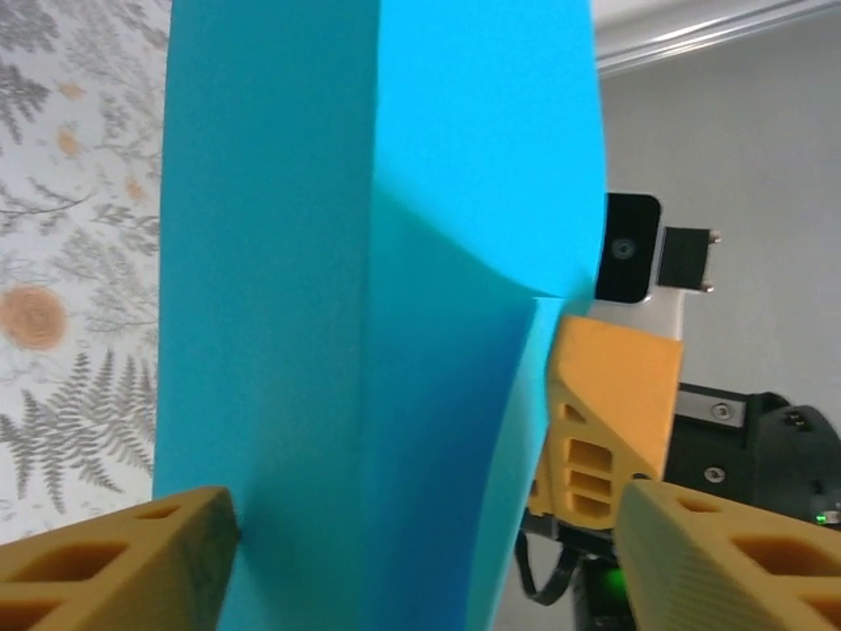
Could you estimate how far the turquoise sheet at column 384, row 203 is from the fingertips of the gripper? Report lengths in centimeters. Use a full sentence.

The straight-line distance between the gripper tips and the turquoise sheet is 5.5 centimetres.

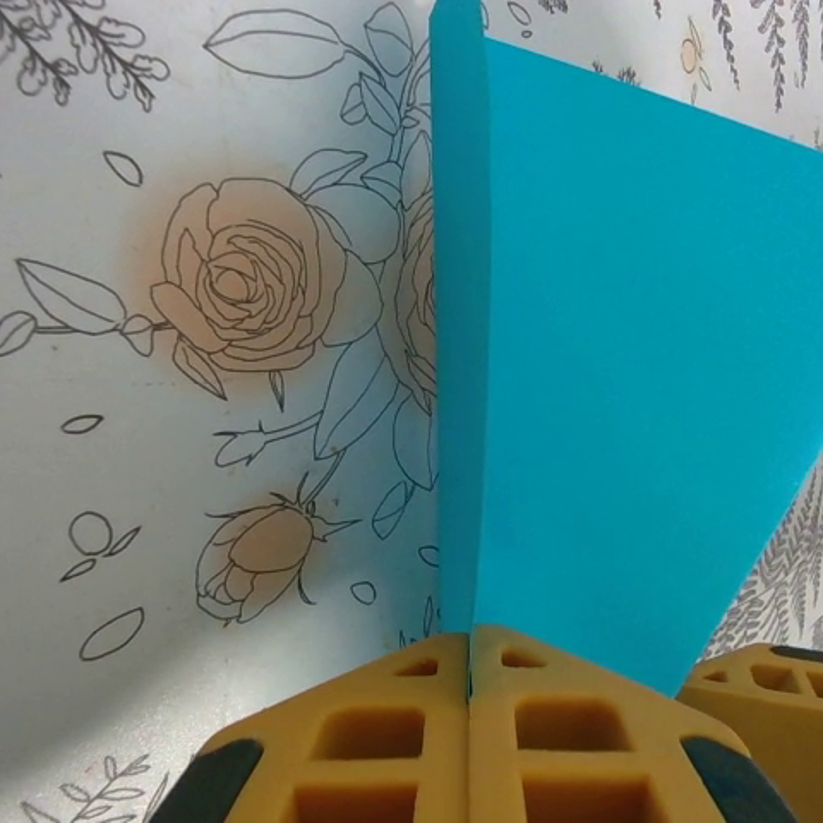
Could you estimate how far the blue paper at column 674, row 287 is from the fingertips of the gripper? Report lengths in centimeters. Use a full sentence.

The straight-line distance between the gripper tips and the blue paper at column 674, row 287 is 5.9 centimetres.

